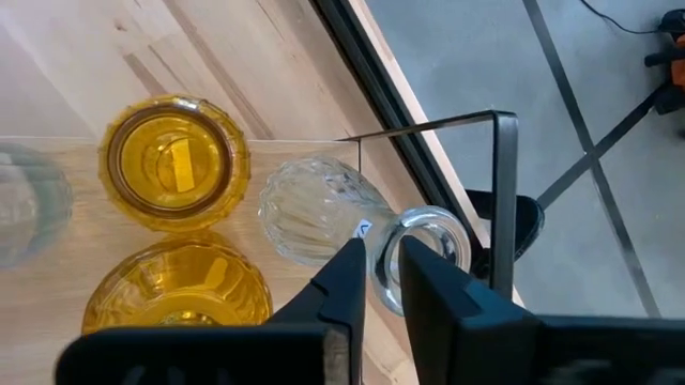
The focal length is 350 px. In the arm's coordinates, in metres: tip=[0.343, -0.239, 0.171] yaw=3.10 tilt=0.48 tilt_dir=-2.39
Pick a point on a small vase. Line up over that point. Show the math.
Small vase: pixel (324, 208)
Where the gripper would land: (378, 251)
Offset right in the image ≈ -0.006 m
Offset up in the image ≈ 0.012 m
Image right, in the arm's axes = (cos(yaw), sin(yaw)) = (cos(3.10), sin(3.10)) = (-0.999, 0.042)
Image up, in the arm's axes = (-sin(yaw), cos(yaw)) = (-0.042, -0.999)
Move = offset right · image right + offset up · image up = -0.006 · (-0.999, 0.042) + 0.012 · (-0.042, -0.999) = (0.005, -0.012) m
Target = tip + move = (0.343, -0.239) + (0.005, -0.012) = (0.348, -0.251) m
Length of the move = √(0.005² + (-0.012)²) = 0.013 m
Lined up before moving (within 0.02 m)? 0.013 < 0.02, so yes
